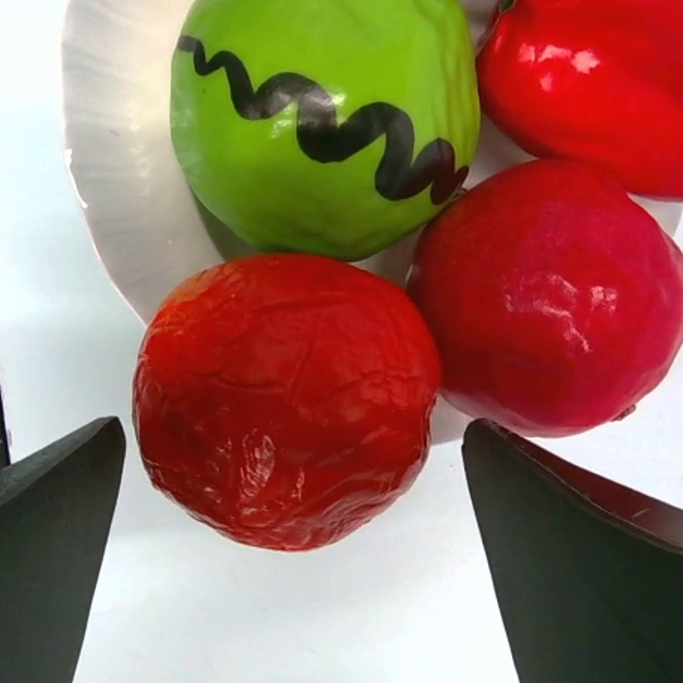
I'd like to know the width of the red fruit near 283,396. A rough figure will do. 0.07 metres or so.
